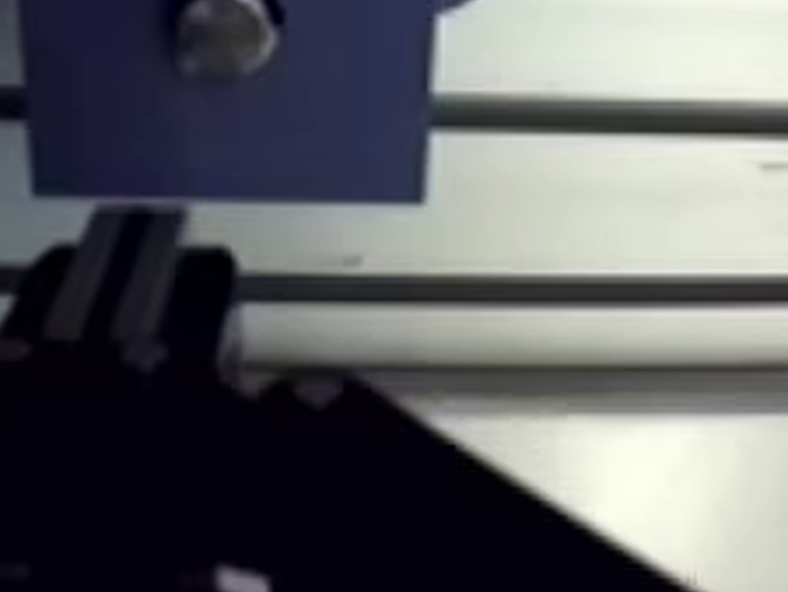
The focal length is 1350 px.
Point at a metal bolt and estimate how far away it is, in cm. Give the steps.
Position in the image: (222, 33)
Endpoints: (176, 29), (278, 29)
Apparent span = 278 - 176 = 102 px
True span ≈ 1.7 cm
Depth = focal length × true span / apparent span = 1350 × 1.7 / 102 = 22.5 cm
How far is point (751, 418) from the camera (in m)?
0.353
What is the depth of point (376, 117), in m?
0.244
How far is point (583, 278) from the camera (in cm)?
34.3
